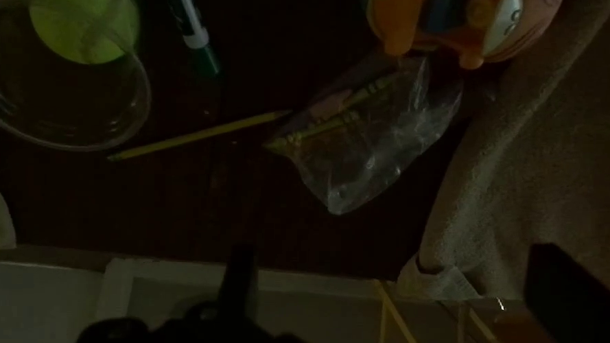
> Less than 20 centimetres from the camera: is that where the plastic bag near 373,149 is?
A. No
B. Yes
A
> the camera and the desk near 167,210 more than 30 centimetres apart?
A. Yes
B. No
A
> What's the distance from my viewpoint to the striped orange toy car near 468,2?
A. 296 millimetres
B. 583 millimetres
A
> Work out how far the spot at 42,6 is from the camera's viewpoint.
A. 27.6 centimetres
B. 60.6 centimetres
A
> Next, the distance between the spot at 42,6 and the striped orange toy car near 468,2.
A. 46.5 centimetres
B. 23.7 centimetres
B
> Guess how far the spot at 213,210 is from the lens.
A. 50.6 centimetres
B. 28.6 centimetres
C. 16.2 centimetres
A
